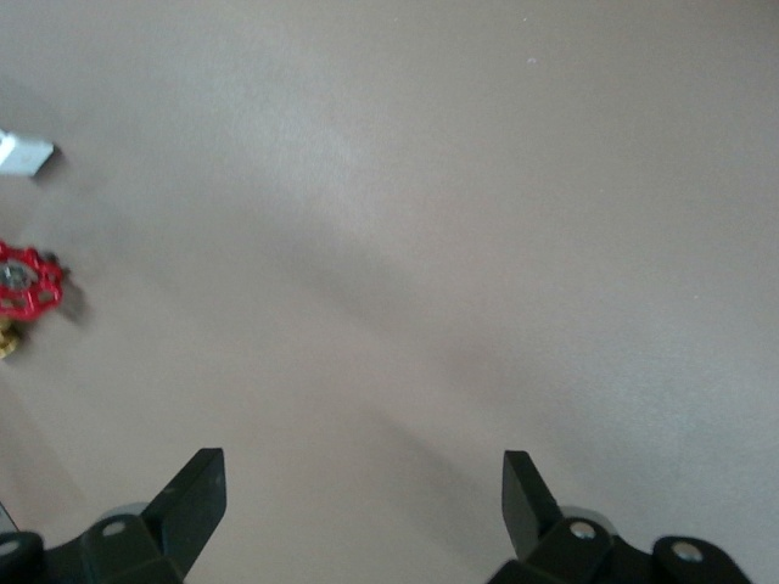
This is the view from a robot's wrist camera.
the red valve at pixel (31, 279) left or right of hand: Left
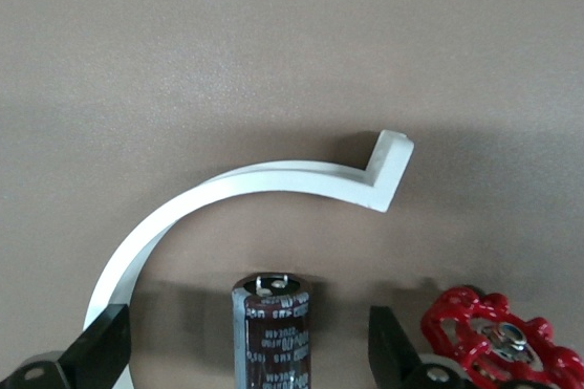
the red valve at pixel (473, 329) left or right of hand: Right
